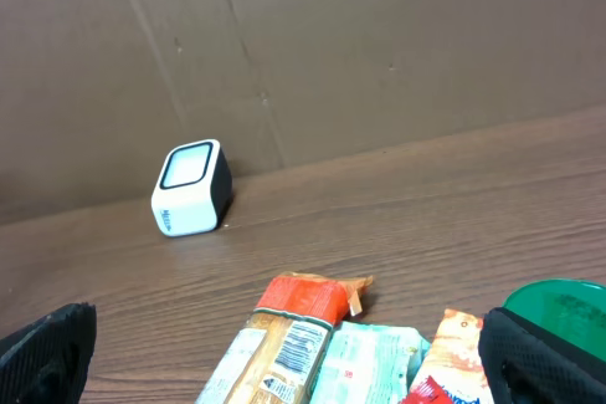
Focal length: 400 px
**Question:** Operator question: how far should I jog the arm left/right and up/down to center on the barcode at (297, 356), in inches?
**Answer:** That's 0.2 inches right and 6.1 inches down.

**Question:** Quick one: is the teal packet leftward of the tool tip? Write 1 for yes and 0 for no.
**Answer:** 0

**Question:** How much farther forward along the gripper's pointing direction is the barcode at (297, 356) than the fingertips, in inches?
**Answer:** Something like 5.1 inches.

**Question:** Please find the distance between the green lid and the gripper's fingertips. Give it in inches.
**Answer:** 6.7 inches in a straight line.

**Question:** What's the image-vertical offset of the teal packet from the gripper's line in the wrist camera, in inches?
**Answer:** 5.9 inches down in the wrist view.

